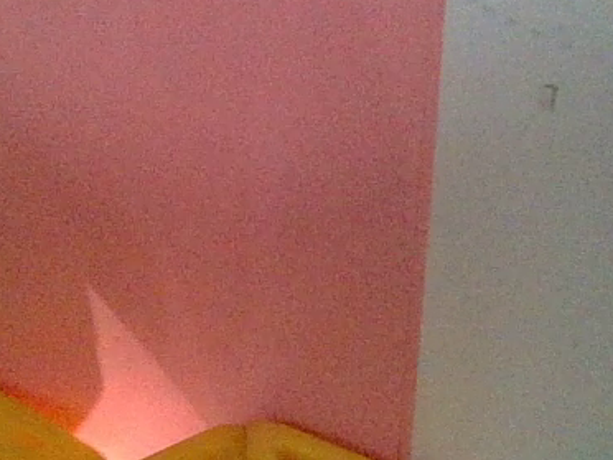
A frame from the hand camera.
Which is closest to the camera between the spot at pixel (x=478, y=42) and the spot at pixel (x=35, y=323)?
The spot at pixel (x=478, y=42).
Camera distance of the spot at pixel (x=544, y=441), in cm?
Approximately 7.0 centimetres.
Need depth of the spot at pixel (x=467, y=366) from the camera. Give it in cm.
Approximately 7.4 centimetres.
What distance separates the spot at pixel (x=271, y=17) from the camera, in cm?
Approximately 8.3 centimetres.
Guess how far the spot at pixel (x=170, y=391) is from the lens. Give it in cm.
Approximately 10.7 centimetres.
